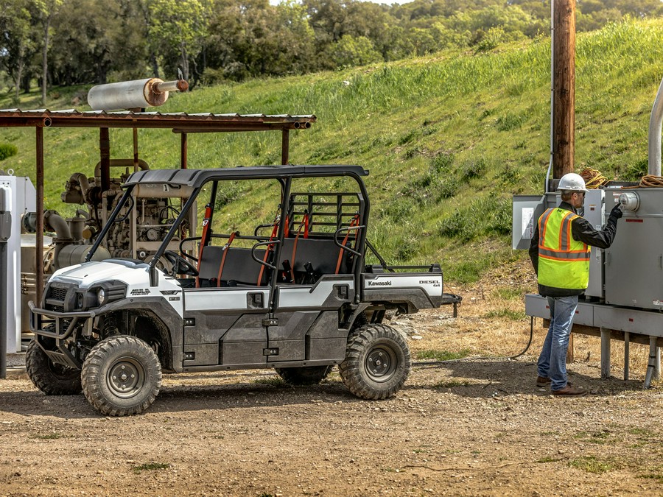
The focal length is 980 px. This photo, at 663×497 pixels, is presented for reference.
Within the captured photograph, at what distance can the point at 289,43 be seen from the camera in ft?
220

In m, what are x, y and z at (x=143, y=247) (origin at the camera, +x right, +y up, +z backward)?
(-2.98, 0.01, -15.59)

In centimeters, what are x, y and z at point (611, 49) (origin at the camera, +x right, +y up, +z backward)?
(841, 596, -2953)

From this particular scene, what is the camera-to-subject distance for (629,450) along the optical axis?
24.3 ft

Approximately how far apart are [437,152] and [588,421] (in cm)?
1992

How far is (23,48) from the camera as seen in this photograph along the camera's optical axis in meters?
79.6

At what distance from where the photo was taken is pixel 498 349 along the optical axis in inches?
522

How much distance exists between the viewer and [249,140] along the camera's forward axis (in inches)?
1427

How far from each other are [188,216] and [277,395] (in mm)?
5823

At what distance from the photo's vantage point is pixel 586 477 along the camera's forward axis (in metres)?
6.62

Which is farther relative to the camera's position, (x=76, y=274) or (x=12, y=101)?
(x=12, y=101)

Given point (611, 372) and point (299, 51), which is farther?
point (299, 51)

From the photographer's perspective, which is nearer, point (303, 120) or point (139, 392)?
point (139, 392)

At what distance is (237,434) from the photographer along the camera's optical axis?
807 centimetres

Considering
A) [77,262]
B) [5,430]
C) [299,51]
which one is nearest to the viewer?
[5,430]

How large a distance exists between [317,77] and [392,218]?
2211cm

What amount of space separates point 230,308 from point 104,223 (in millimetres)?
8134

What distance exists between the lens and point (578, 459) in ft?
23.4

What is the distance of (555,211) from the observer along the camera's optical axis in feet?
32.4

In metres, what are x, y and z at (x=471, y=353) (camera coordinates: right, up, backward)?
(1.86, -1.38, -13.03)

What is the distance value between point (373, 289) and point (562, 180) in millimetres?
2205

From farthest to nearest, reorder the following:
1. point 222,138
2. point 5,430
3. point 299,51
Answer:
point 299,51
point 222,138
point 5,430

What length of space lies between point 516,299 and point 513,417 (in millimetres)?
9047
